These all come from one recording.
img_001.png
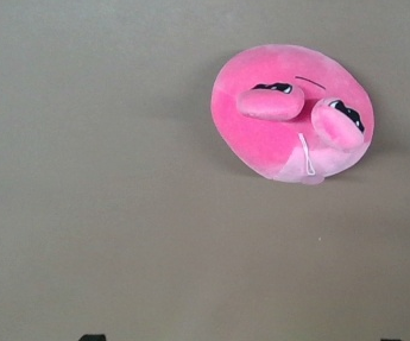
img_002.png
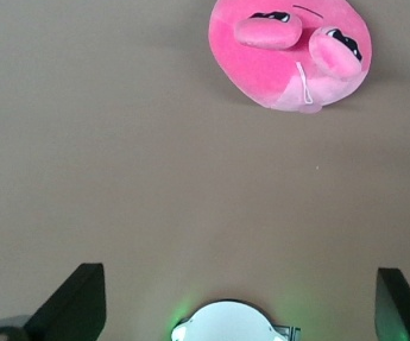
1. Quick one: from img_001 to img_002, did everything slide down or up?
up
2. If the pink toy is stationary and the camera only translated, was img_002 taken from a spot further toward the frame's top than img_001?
no
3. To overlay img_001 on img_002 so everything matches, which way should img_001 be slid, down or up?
up
